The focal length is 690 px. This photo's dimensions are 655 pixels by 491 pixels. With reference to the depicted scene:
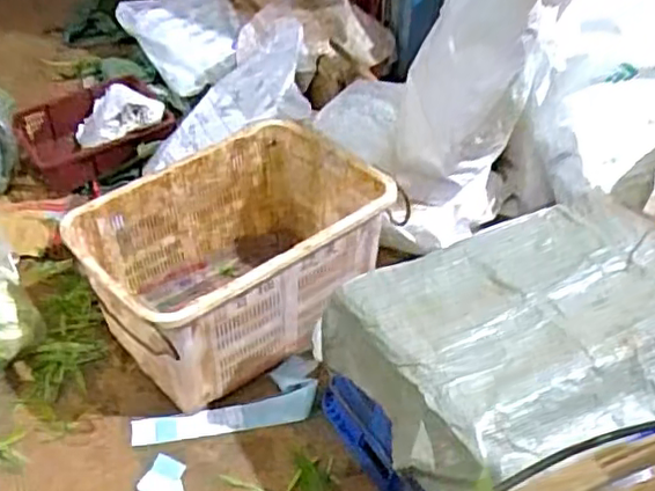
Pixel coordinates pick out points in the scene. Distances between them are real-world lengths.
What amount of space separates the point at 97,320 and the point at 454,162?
1.012 meters

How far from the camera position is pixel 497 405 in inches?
46.38

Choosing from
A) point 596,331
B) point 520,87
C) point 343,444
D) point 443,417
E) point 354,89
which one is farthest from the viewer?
point 354,89

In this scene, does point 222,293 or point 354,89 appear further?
point 354,89

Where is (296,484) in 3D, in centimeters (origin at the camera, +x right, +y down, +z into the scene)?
(-6.5, 51.3, 143.7)

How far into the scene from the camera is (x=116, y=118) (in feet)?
7.292

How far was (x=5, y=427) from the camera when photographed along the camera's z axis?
4.920ft

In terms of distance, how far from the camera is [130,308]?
1347mm

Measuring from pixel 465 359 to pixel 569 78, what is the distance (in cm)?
111.1

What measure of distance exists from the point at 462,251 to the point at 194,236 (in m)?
0.752

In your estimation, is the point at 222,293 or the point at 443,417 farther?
the point at 222,293

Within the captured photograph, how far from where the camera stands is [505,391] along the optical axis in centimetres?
120.1

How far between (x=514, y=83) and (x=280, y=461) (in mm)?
1012

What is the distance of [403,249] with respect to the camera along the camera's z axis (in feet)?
6.063

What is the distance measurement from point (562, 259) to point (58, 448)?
1152 mm

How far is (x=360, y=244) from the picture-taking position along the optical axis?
1.727m

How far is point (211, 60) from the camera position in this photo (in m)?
2.823

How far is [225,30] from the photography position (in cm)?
283.0

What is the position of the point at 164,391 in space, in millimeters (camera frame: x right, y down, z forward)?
(-378, 340, 1547)

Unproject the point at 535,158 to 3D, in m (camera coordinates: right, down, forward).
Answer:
(0.592, -0.242, 2.165)

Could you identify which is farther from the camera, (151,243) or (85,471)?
(151,243)

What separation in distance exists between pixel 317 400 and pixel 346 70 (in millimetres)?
1350

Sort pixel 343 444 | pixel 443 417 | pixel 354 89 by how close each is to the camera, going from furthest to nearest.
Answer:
pixel 354 89 > pixel 343 444 > pixel 443 417
